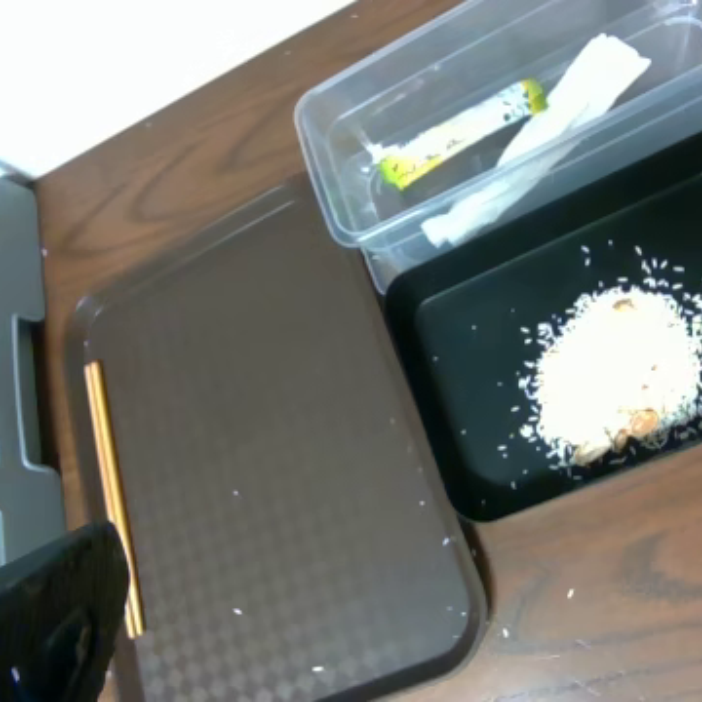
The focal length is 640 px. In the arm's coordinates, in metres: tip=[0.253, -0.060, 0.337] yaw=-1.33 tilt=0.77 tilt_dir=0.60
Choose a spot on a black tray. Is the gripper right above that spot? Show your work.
Black tray: at (693, 205)
Spot straight below the gripper: (602, 545)
Error right in the picture ≈ 0.077 m
Error up in the picture ≈ 0.230 m
Picture right, in the arm's axes = (cos(yaw), sin(yaw)) = (cos(-1.33), sin(-1.33)) = (0.238, -0.971)
Picture up, in the arm's axes = (-sin(yaw), cos(yaw)) = (0.971, 0.238)
Move = error right · picture right + error up · picture up = 0.077 · (0.238, -0.971) + 0.230 · (0.971, 0.238) = (0.242, -0.020) m
Goal = tip + move = (0.253, -0.060) + (0.242, -0.020) = (0.495, -0.080) m
Length of the move = √(0.242² + (-0.020)²) = 0.243 m
Lined up (within 0.02 m)? 0.243 ≥ 0.02, so no
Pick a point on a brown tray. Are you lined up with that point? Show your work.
Brown tray: at (307, 597)
Spot straight below the gripper: (602, 545)
Error right in the picture ≈ -0.212 m
Error up in the picture ≈ -0.040 m
Picture right, in the arm's axes = (cos(yaw), sin(yaw)) = (cos(-1.33), sin(-1.33)) = (0.238, -0.971)
Picture up, in the arm's axes = (-sin(yaw), cos(yaw)) = (0.971, 0.238)
Move = error right · picture right + error up · picture up = -0.212 · (0.238, -0.971) + (-0.040) · (0.971, 0.238) = (-0.089, 0.196) m
Goal = tip + move = (0.253, -0.060) + (-0.089, 0.196) = (0.164, 0.136) m
Length of the move = √((-0.089)² + 0.196²) = 0.215 m
Lined up (within 0.02 m)? 0.215 ≥ 0.02, so no
